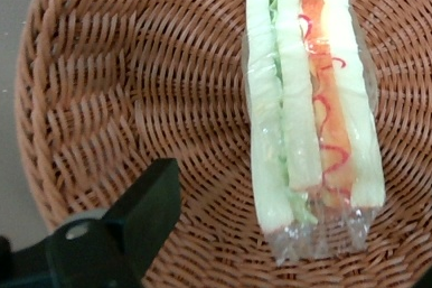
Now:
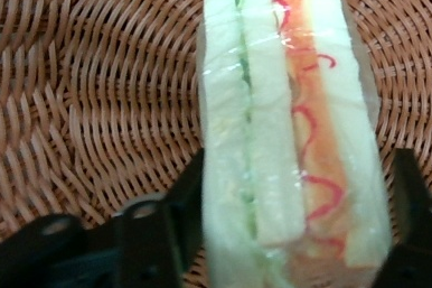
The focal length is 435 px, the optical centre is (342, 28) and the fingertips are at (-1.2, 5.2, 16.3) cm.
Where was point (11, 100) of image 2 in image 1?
[93, 96]
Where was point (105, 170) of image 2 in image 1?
[164, 153]
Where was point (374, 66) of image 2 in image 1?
[382, 65]
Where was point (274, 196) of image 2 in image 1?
[301, 155]
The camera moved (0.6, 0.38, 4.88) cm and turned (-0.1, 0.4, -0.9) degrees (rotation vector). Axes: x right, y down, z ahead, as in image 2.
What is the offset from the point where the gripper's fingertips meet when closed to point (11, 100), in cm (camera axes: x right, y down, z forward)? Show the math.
Same point in image 1: (93, 96)
Lens distortion: small
Corrected for the turn = (93, 96) rotated by (0.1, -0.4, 0.9) degrees = (88, 92)
Shift in x = 88 − 11 = 77 px
Pixels from centre = 88 − 342 = -254 px
Depth = (focal length × move right − pixels from centre × move ahead) ÷ shift = (435 × 0.6 − (-254) × 4.88) ÷ 77 = (261 − (-1239.52)) ÷ 77 = 1500.52 ÷ 77 = 19.5 cm
Right of the camera = (x − centre x) × depth ÷ focal length = (11 − 342) × 19.5 ÷ 435 = -14.8 cm
Down from the camera = (y − centre y) × depth ÷ focal length = (100 − 28) × 19.5 ÷ 435 = 3.2 cm
From the fingertips = (right, down, depth) − fingertips = (-14.8, 3.2, 19.5) − (-1.2, 5.2, 16.3) = (-13.6, -2.0, 3.2) cm
Between the fingers? no
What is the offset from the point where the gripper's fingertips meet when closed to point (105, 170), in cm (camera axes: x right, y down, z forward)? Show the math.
Same point in image 1: (164, 153)
Lens distortion: small
Corrected for the turn = (164, 153) rotated by (0.1, -0.4, 0.9) degrees = (159, 150)
Shift in x = 159 − 105 = 54 px
Pixels from centre = 159 − 342 = -183 px
Depth = (focal length × move right − pixels from centre × move ahead) ÷ shift = (435 × 0.6 − (-183) × 4.88) ÷ 54 = (261 − (-893.04)) ÷ 54 = 1154.04 ÷ 54 = 21.4 cm
Right of the camera = (x − centre x) × depth ÷ focal length = (105 − 342) × 21.4 ÷ 435 = -11.7 cm
Down from the camera = (y − centre y) × depth ÷ focal length = (170 − 28) × 21.4 ÷ 435 = 7.0 cm
From the fingertips = (right, down, depth) − fingertips = (-11.7, 7.0, 21.4) − (-1.2, 5.2, 16.3) = (-10.5, 1.8, 5.1) cm
Between the fingers? no
